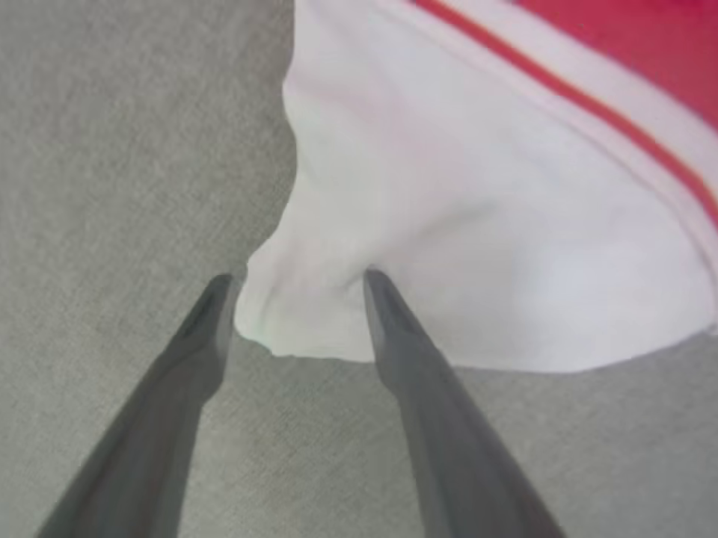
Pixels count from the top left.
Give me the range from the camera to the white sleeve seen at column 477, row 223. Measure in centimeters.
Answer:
~11.1 cm
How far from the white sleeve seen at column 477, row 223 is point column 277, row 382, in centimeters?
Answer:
~8.8 cm
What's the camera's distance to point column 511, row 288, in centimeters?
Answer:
~11.6 cm
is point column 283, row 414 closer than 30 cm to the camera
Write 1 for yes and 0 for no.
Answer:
1
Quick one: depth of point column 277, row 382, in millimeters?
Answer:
~134 mm
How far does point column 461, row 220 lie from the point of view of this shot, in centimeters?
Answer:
~11.1 cm
